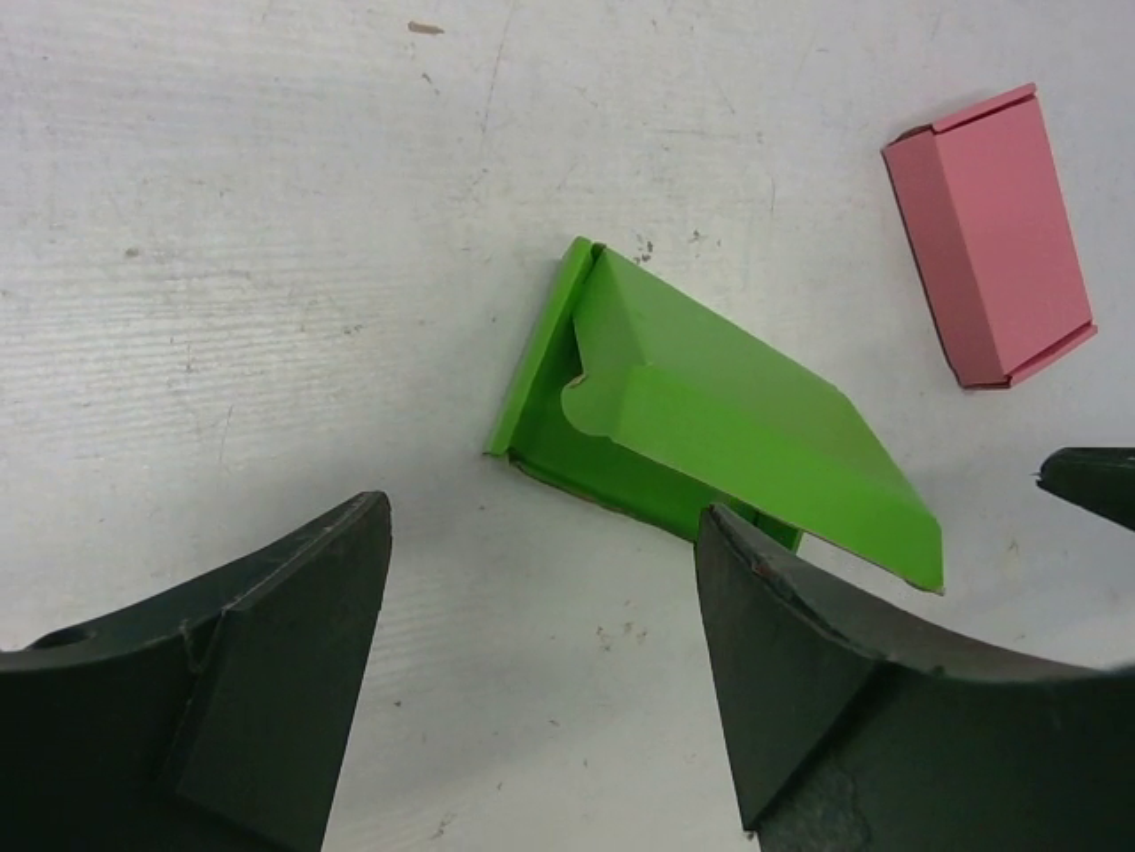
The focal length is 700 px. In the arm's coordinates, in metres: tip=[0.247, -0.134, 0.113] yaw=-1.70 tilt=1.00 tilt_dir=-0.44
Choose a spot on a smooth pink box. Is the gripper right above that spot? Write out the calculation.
Smooth pink box: at (976, 181)
Spot straight below the gripper: (429, 495)
Gap right in the image ≈ 0.245 m
Gap up in the image ≈ 0.143 m
Image right, in the arm's axes = (cos(yaw), sin(yaw)) = (cos(-1.70), sin(-1.70)) = (-0.129, -0.992)
Image up, in the arm's axes = (-sin(yaw), cos(yaw)) = (0.992, -0.129)
Move = gap right · image right + gap up · image up = 0.245 · (-0.129, -0.992) + 0.143 · (0.992, -0.129) = (0.110, -0.261) m
Goal = tip + move = (0.247, -0.134) + (0.110, -0.261) = (0.357, -0.395) m
Length of the move = √(0.110² + (-0.261)²) = 0.283 m
Lined up (within 0.02 m)? 0.283 ≥ 0.02, so no
